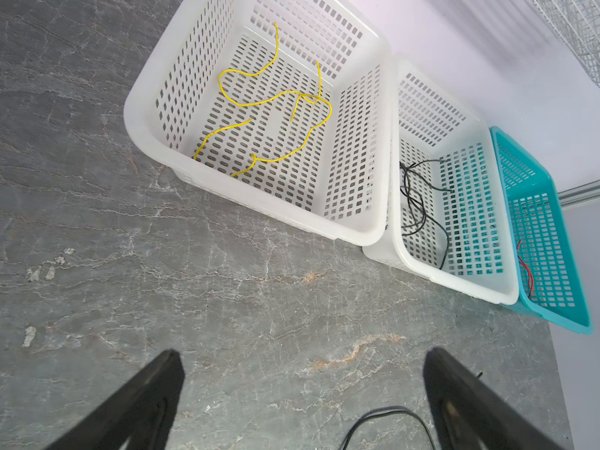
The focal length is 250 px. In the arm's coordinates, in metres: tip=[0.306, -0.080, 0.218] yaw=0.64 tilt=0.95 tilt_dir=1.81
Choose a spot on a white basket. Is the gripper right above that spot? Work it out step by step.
White basket: pixel (325, 191)
Going straight down, the gripper lands at: (199, 344)
Error right in the picture ≈ 0.149 m
Error up in the picture ≈ 0.191 m
Picture right, in the arm's axes = (cos(yaw), sin(yaw)) = (cos(0.64), sin(0.64)) = (0.802, 0.597)
Picture up, in the arm's axes = (-sin(yaw), cos(yaw)) = (-0.597, 0.802)
Move = error right × picture right + error up × picture up = 0.149 × (0.802, 0.597) + 0.191 × (-0.597, 0.802) = (0.005, 0.242) m
New position = tip + move = (0.306, -0.080) + (0.005, 0.242) = (0.311, 0.162) m
Length of the move = √(0.005² + 0.242²) = 0.242 m
Lined up (within 0.02 m)? 0.242 ≥ 0.02, so no
